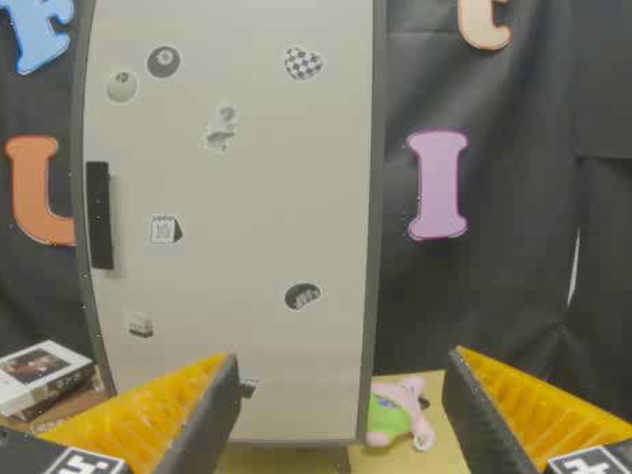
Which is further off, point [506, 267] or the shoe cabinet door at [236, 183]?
Point [506, 267].
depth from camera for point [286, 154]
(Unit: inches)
About 19.5 inches.
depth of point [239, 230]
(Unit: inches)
About 20.2 inches.
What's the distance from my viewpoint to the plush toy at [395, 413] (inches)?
About 30.7 inches.
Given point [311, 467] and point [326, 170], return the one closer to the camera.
Point [326, 170].
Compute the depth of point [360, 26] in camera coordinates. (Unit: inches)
About 18.4 inches.
